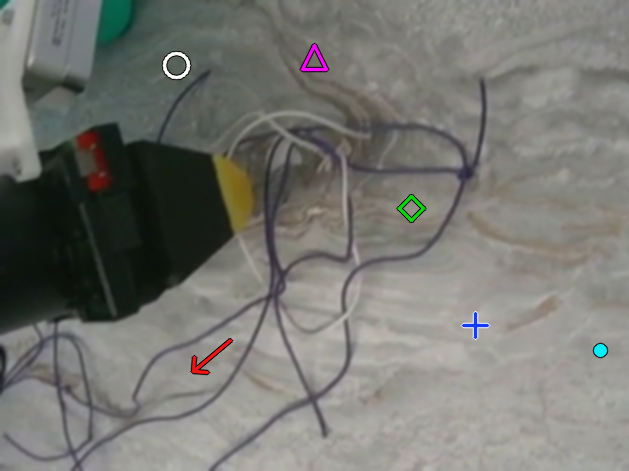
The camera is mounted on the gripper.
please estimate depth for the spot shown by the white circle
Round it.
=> It's 41 cm away.
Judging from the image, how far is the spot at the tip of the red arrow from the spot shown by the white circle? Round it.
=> Straight line: 17 cm.
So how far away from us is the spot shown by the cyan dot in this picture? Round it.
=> Somewhere near 26 cm.
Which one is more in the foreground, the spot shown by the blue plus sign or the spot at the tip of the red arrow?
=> Should be the spot shown by the blue plus sign.
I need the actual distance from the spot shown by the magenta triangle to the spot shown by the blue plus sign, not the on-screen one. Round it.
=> 16 cm
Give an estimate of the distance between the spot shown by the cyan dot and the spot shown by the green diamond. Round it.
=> I get 10 cm.
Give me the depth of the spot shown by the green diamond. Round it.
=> Somewhere near 32 cm.
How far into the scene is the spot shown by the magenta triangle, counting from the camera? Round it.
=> About 36 cm.
